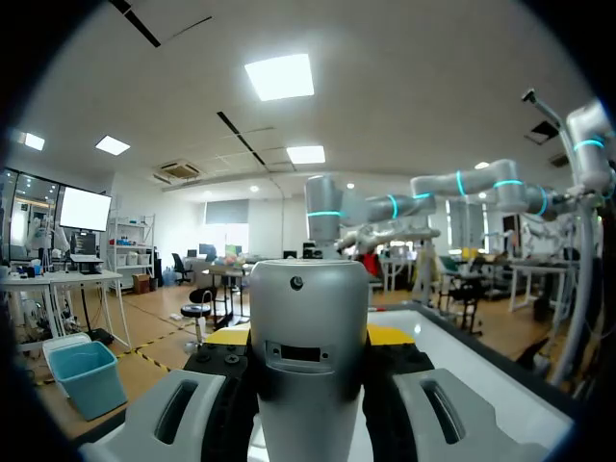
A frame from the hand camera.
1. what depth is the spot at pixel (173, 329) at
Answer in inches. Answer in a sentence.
Measured from the camera, the spot at pixel (173, 329) is 73.4 in away.
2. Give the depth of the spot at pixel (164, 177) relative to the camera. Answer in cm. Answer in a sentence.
From where the picture was taken, the spot at pixel (164, 177) is about 359.2 cm away.
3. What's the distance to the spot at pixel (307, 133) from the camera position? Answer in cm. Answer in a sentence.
Looking through the camera, the spot at pixel (307, 133) is about 264.3 cm away.
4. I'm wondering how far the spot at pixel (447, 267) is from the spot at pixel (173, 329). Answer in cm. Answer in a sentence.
Measured point to point, the spot at pixel (173, 329) and the spot at pixel (447, 267) are 346.2 cm apart.
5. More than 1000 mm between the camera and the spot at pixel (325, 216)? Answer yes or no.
No.
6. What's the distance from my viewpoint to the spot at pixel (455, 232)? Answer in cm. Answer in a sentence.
The camera sees the spot at pixel (455, 232) at a depth of 411.3 cm.
